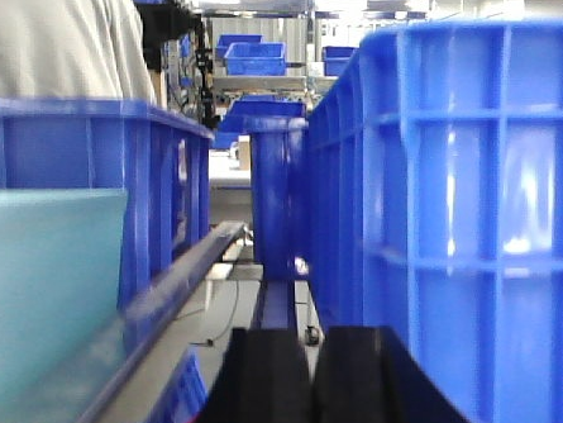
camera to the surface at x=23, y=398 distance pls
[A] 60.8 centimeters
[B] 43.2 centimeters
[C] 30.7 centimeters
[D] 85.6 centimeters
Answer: C
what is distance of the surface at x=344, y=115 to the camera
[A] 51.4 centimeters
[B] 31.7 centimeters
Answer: B
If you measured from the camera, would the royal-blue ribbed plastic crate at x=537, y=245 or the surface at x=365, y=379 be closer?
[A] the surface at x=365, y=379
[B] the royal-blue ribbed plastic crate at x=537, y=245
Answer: A
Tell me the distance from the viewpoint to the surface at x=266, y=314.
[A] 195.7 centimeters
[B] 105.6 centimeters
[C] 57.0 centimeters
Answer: C
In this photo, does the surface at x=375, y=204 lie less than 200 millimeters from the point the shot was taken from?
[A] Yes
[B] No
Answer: B
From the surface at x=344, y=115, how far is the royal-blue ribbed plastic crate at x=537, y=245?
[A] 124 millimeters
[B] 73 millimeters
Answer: A
